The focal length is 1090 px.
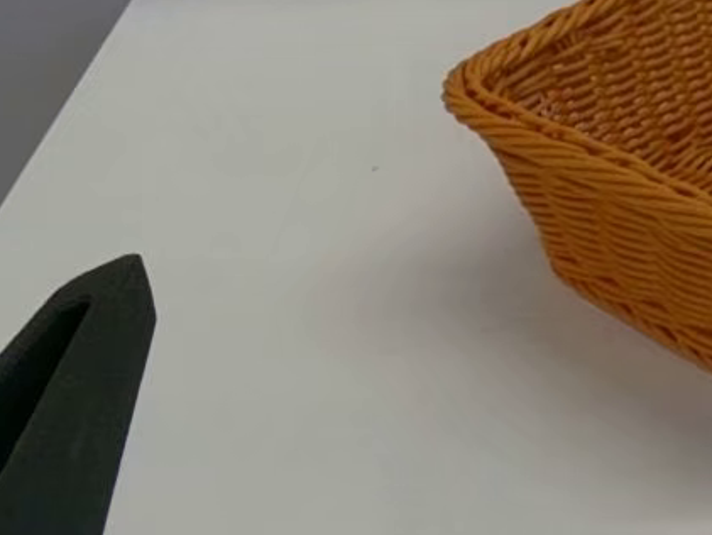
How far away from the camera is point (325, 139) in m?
0.56

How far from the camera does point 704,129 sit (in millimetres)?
508

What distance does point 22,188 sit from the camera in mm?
548

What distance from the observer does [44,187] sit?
21.59 inches

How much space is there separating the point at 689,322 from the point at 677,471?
0.183ft

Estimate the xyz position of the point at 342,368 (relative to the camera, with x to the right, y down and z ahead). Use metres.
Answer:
(-0.004, 0.039, 0.424)

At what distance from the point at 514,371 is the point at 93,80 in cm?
33.1

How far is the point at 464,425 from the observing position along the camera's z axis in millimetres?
392

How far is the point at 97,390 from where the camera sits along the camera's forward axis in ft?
0.34

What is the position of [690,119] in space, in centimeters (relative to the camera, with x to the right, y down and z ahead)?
(15.8, -7.0, 50.2)

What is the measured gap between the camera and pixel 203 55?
64.3 centimetres

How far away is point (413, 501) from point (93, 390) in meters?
0.28

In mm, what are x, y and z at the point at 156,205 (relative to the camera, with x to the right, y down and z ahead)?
(-90, -28, 526)

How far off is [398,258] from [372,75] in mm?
167

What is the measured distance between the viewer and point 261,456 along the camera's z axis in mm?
391

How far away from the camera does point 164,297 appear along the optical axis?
0.47 metres

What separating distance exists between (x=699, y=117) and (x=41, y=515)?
465 millimetres

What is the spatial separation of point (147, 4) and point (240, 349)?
340 mm
